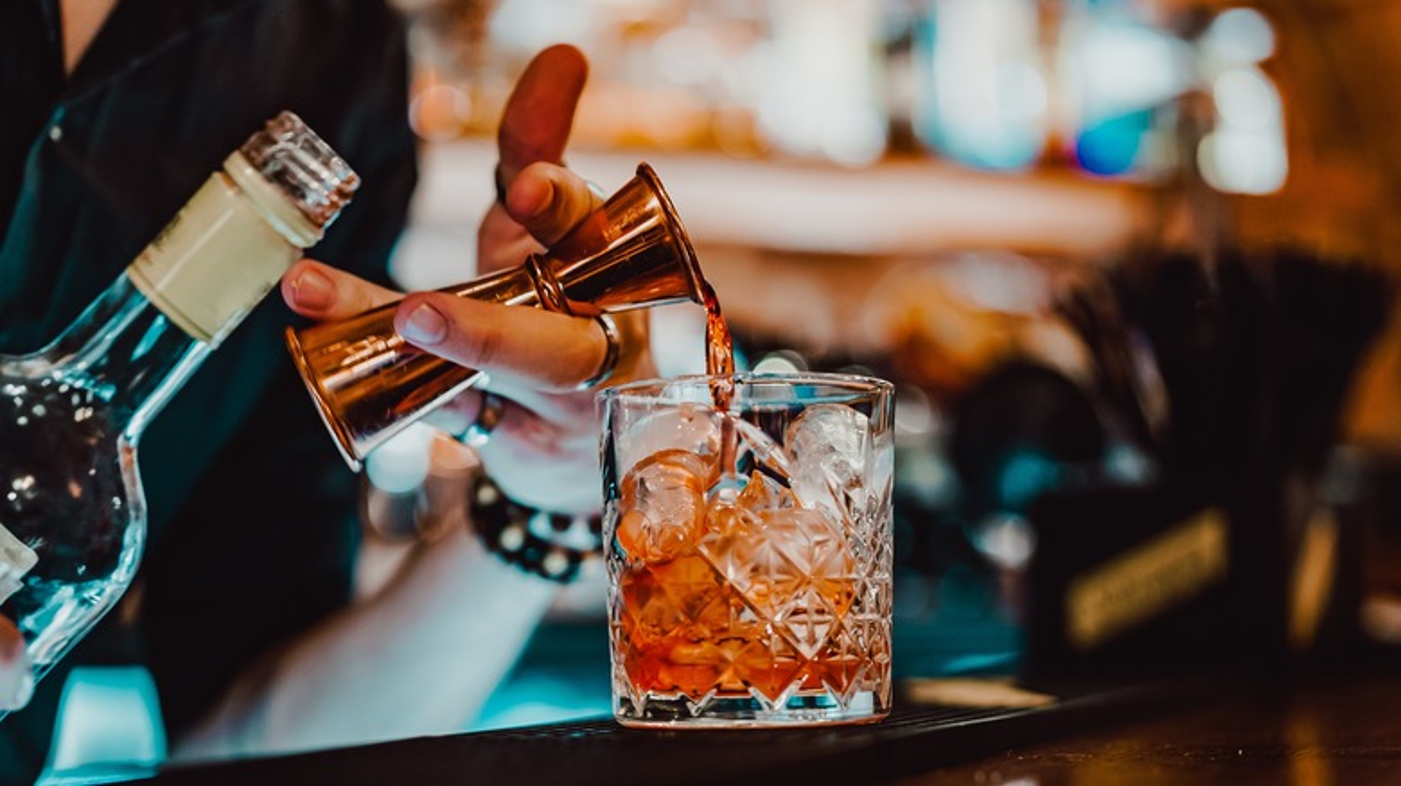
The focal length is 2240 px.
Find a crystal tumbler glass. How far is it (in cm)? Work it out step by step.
Location: (749, 550)
Opposite edges: (749, 377), (749, 725)
Size in pixels = 725 - 377 = 348 px
Physical size ~ 9.1 cm
Distance from the camera = focal length * physical size / size in pixels = 2240 * 9.1 / 348 = 58.6 cm
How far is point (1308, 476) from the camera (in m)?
0.946
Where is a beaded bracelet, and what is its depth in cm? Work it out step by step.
Location: (534, 533)
Opposite edges: (473, 508), (600, 555)
Size in pixels = sqrt((600 - 473)**2 + (555 - 508)**2) = 135 px
Physical size ~ 5.0 cm
Distance from the camera = focal length * physical size / size in pixels = 2240 * 5.0 / 135 = 83.0 cm
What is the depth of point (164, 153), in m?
0.816
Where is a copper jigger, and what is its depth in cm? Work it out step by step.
Location: (550, 279)
Opposite edges: (317, 404), (683, 228)
Size in pixels = sqrt((683 - 317)**2 + (404 - 228)**2) = 406 px
Physical size ~ 11.0 cm
Distance from the camera = focal length * physical size / size in pixels = 2240 * 11.0 / 406 = 60.7 cm
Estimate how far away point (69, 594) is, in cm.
60.8
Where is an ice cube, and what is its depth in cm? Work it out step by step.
Location: (663, 506)
Opposite edges: (642, 560), (685, 451)
Size in pixels = sqrt((685 - 642)**2 + (560 - 451)**2) = 117 px
Physical size ~ 3.1 cm
Distance from the camera = focal length * physical size / size in pixels = 2240 * 3.1 / 117 = 59.4 cm
